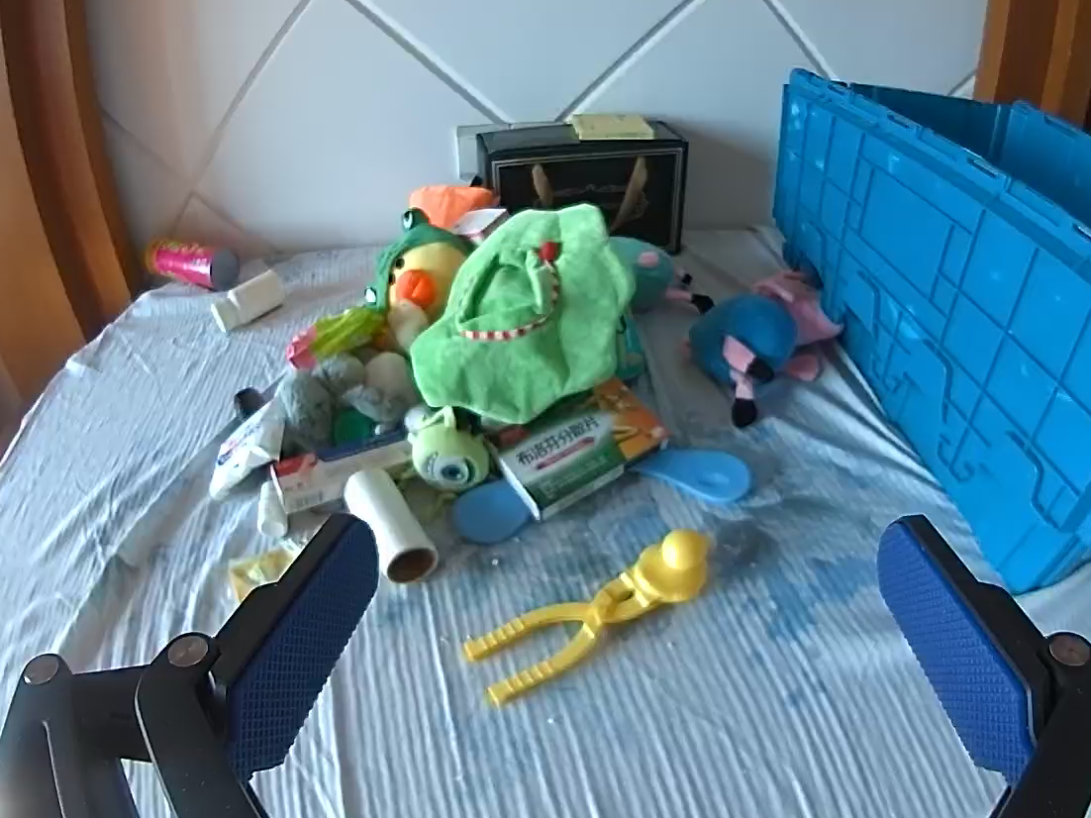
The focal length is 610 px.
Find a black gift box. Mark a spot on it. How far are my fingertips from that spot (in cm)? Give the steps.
Where the fingertips would meet: pixel (629, 497), depth: about 13.1 cm
Black gift box: pixel (588, 185), depth: about 80.0 cm
Forward = object depth - fingertip depth = 80.0 - 13.1 = 66.9 cm
Right of the fingertips: about -5.6 cm
Down from the fingertips: about -23.9 cm
Total distance = sqrt(forward^2 + right^2 + down^2) = sqrt(66.9^2 + (-5.6)^2 + (-23.9)^2) = 71.3 cm
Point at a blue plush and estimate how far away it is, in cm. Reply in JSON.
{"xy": [759, 340], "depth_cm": 61.3}
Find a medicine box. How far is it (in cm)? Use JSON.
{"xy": [583, 458], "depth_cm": 51.9}
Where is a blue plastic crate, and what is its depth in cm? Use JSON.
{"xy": [1039, 339], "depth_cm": 33.7}
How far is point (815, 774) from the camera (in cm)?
31.6
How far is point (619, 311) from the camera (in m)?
0.527
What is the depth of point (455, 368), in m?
0.492
